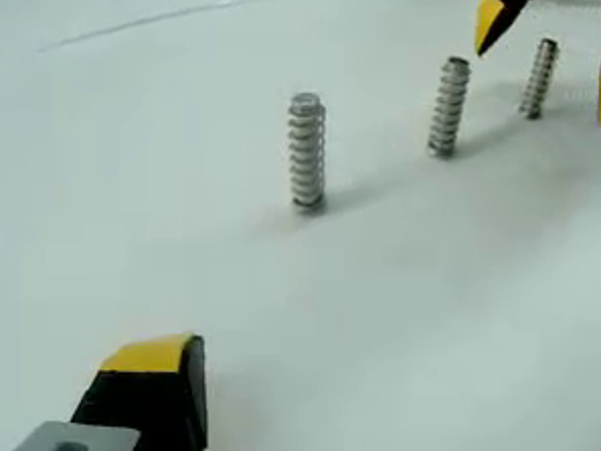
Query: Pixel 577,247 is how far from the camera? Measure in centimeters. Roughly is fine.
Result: Somewhere near 18 cm.
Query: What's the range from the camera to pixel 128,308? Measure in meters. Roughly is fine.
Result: It's 0.18 m away.
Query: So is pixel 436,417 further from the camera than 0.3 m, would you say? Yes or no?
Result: No
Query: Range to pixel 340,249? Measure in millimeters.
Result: 193 mm.
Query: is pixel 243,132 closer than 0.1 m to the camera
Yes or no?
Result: No
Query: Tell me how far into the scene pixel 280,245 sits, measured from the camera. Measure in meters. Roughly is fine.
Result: 0.20 m, roughly.
